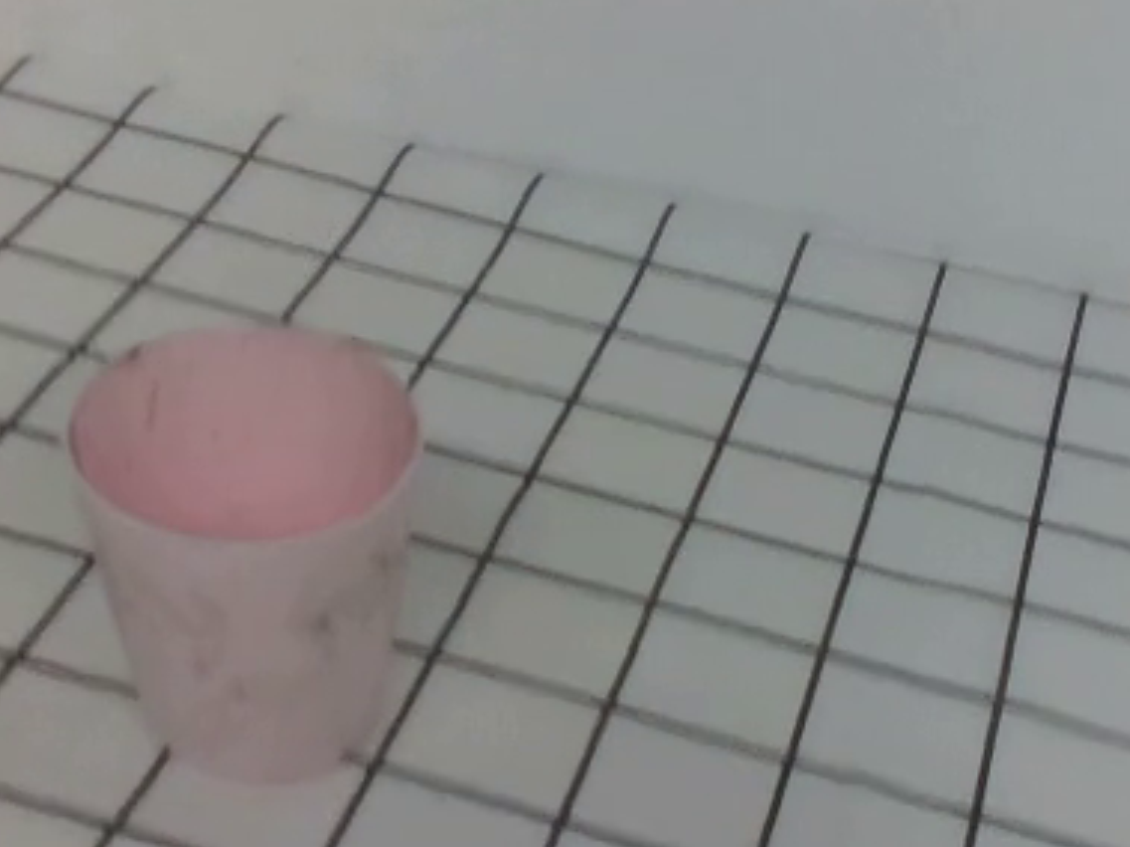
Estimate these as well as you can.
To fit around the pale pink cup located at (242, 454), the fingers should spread 6.3 centimetres.
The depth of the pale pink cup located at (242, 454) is 42.2 centimetres.
